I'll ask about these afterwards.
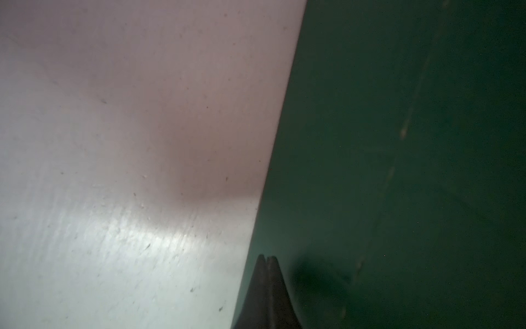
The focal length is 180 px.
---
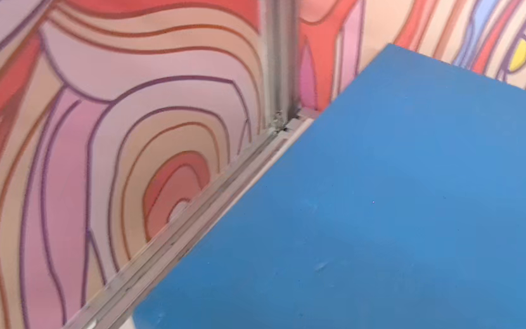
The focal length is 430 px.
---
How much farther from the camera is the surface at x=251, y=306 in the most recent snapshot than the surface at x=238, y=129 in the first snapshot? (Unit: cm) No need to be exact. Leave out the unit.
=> 11
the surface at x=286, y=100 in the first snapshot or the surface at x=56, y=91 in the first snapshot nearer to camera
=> surface at x=56, y=91 in the first snapshot
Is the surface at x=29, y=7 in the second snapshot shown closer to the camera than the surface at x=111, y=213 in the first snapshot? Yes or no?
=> No.
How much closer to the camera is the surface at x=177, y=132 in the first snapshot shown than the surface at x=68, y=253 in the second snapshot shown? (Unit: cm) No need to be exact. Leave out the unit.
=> 29
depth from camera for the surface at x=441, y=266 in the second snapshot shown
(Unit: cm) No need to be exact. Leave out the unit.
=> 23
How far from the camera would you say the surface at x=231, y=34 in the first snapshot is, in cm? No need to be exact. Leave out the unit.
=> 10
